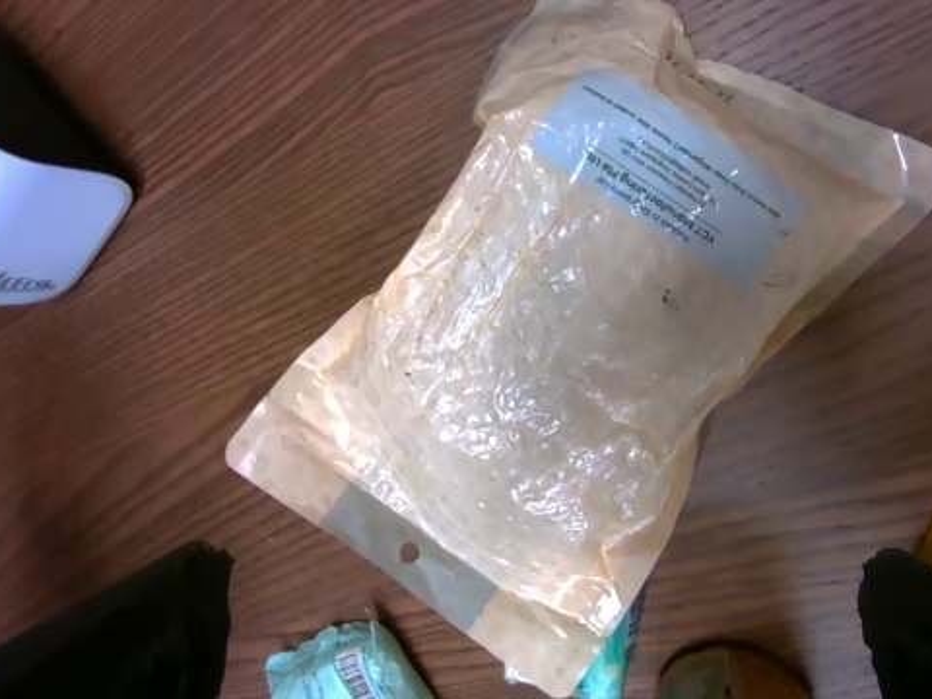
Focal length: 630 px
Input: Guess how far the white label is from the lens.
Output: 184 millimeters
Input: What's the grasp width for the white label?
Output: 31 millimeters
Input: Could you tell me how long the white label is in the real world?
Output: 76 millimeters
